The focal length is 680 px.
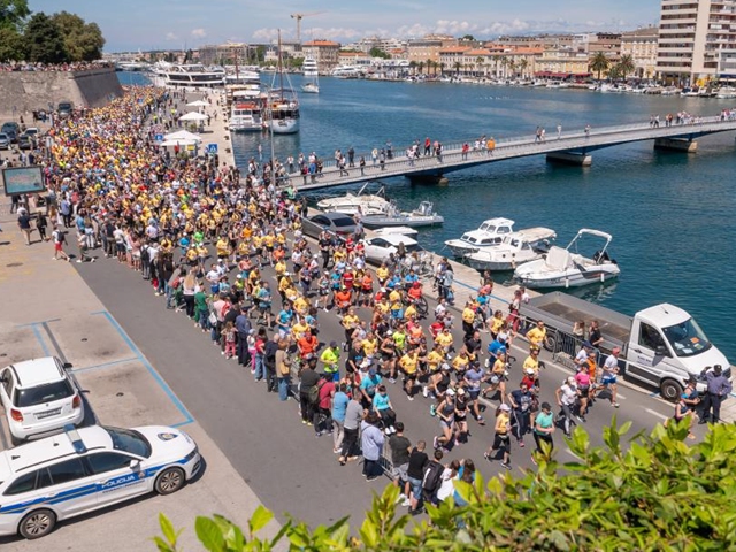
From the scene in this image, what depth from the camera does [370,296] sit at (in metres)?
23.7

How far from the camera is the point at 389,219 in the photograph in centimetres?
3957

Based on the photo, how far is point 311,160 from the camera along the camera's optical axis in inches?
1905

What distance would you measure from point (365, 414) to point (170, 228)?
18.9m

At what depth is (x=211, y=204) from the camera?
33.2m

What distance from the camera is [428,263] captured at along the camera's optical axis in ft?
91.2

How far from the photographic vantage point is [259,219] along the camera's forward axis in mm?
32413

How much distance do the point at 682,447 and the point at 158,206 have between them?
29352mm

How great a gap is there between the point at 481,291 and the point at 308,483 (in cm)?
1038

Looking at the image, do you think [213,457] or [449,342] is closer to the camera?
[213,457]

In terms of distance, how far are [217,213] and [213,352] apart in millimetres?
13283

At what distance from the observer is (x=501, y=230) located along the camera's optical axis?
116 ft

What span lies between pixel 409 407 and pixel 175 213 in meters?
18.6

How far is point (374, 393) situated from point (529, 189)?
46.1 metres

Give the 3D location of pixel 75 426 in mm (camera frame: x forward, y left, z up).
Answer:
(14761, 6261, -3214)

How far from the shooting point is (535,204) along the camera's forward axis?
52.5 metres

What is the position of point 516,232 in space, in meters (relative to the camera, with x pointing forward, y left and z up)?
(35.84, -7.92, 2.29)

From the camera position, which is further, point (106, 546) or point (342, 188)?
point (342, 188)

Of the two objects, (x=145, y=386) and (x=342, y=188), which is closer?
(x=145, y=386)

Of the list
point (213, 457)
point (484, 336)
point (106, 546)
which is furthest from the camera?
point (484, 336)

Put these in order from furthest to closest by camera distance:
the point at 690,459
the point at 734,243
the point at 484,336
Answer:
1. the point at 734,243
2. the point at 484,336
3. the point at 690,459

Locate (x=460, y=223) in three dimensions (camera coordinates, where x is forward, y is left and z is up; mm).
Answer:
(45594, -6253, 3530)

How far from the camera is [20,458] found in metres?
12.0
